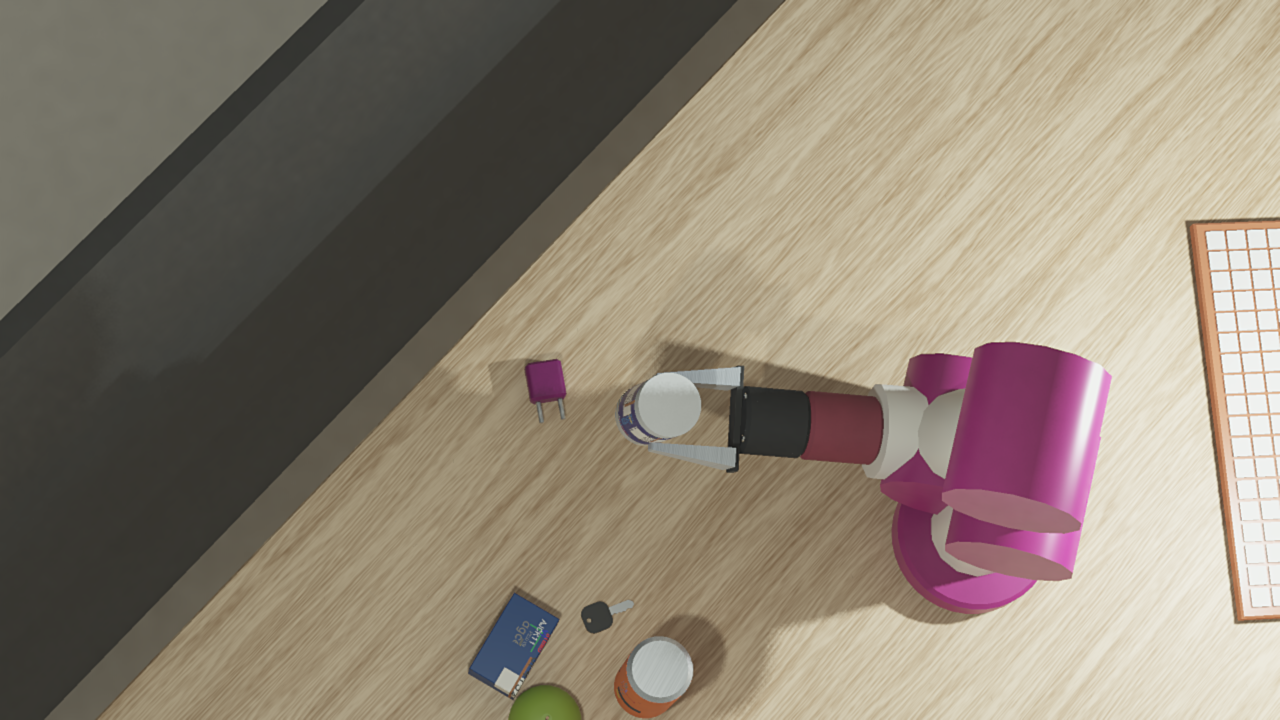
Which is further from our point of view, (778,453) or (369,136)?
(369,136)

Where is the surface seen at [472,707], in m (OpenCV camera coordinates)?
(-0.141, 0.292, 2.059)

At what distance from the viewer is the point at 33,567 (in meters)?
2.26

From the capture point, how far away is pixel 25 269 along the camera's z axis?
295.0 centimetres

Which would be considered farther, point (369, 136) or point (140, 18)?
point (140, 18)

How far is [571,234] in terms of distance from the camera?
216.6 cm

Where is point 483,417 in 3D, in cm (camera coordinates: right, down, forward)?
(-13.5, 5.0, 211.9)

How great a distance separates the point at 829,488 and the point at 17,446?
68.6 cm

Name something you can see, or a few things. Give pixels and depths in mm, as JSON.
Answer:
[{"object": "box", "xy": [513, 646], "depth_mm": 2036}, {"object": "can", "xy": [653, 677], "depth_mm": 1944}]

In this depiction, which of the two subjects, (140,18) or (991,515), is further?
(140,18)

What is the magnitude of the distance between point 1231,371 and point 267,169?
86.6 centimetres

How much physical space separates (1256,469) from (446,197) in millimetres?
887

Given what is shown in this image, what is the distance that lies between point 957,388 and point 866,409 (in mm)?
76

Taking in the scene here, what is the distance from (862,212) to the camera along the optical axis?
2.20m

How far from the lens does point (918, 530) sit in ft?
6.87

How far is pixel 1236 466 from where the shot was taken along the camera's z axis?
2.15 metres

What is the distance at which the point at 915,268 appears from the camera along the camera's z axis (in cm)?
218.7

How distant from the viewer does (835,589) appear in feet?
6.93
